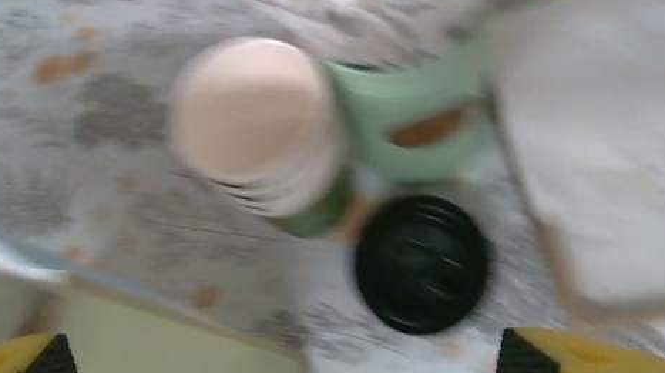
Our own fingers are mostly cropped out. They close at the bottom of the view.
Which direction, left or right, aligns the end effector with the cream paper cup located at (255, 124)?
Left
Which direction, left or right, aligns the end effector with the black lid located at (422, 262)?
Right
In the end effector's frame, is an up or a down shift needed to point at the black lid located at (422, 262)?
Down
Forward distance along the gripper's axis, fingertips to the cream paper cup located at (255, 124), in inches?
8.1 in
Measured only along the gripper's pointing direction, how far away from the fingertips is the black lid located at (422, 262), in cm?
23.1 cm
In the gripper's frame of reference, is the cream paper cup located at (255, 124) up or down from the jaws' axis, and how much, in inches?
Down by 1.8 in
